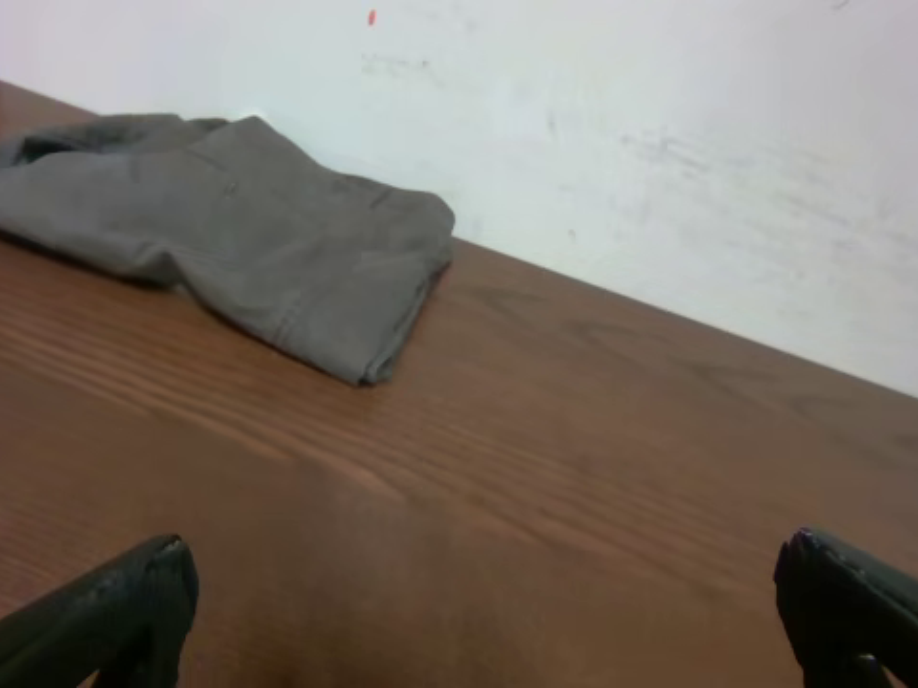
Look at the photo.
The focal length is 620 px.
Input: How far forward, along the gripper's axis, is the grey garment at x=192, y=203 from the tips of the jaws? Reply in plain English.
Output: Ignoring sideways offset, the grey garment at x=192, y=203 is ahead of the fingertips along the approach axis by 35.5 centimetres.
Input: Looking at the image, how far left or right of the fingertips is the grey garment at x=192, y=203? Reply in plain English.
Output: The left-right offset of the grey garment at x=192, y=203 with respect to the end effector is 20.4 centimetres left.
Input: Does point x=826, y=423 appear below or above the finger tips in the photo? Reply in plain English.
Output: In the photo, point x=826, y=423 is above the finger tips.
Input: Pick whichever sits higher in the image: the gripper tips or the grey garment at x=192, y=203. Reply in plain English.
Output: In the image, the grey garment at x=192, y=203 appears higher than the gripper tips.
